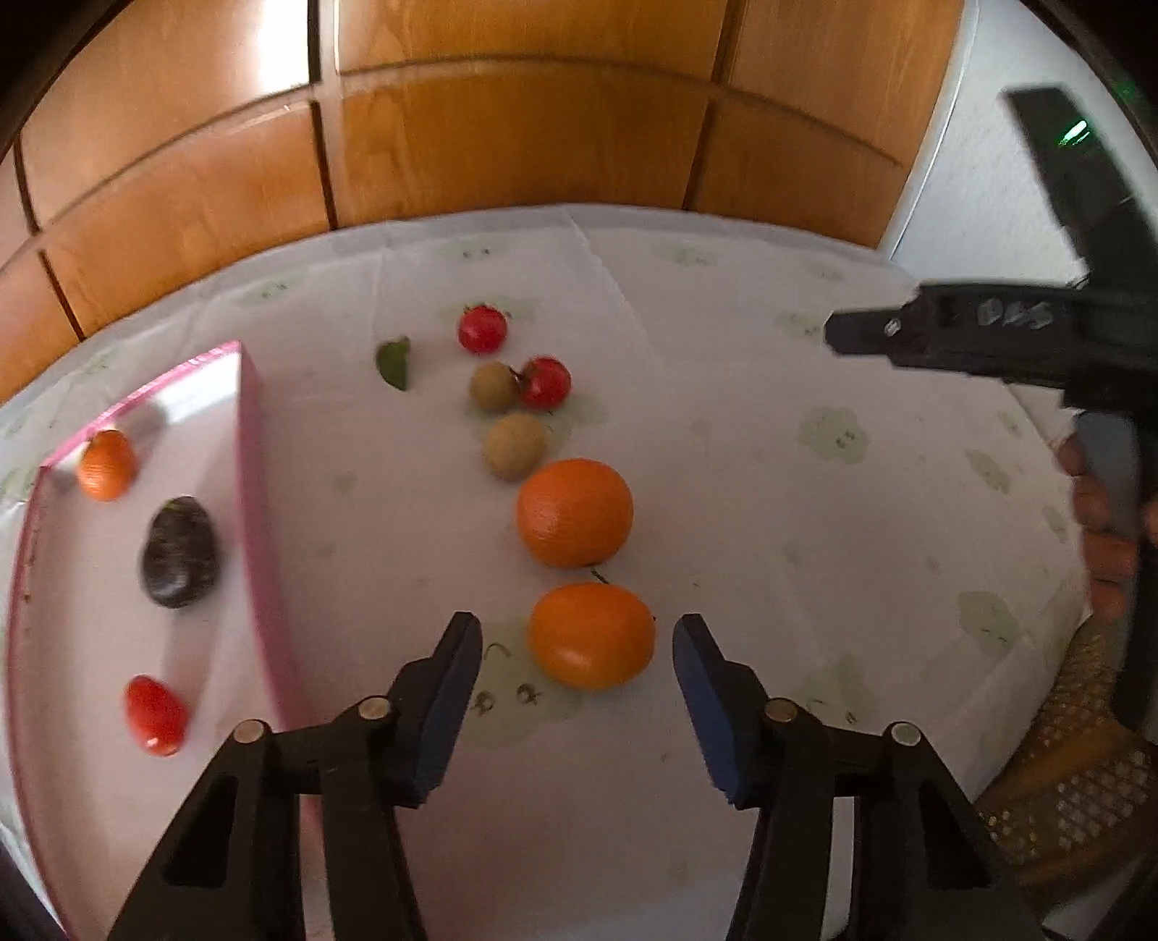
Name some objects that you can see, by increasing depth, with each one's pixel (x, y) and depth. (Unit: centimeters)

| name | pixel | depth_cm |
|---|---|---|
| orange fruit | [595, 636] | 13.0 |
| orange fruit | [577, 512] | 14.7 |
| brown longan fruit | [514, 446] | 18.1 |
| brown longan fruit | [493, 387] | 20.1 |
| red cherry tomato | [546, 382] | 20.4 |
| green leaf | [391, 357] | 21.7 |
| red cherry tomato | [483, 328] | 22.4 |

